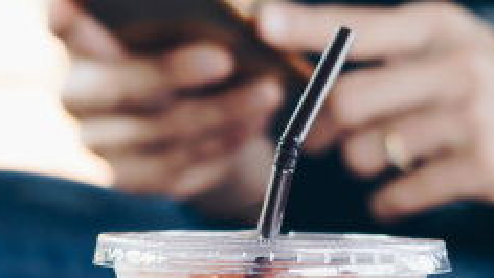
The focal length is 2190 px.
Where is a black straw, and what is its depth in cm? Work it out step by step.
Location: (300, 132)
Opposite edges: (260, 233), (342, 28)
Apparent size = sqrt((342 - 260)^2 + (233 - 28)^2) = 221 px
Actual size ≈ 6.3 cm
Distance from the camera = focal length * actual size / apparent size = 2190 * 6.3 / 221 = 62.4 cm
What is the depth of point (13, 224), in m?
0.900
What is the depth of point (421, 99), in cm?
89.8
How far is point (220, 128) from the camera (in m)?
0.935
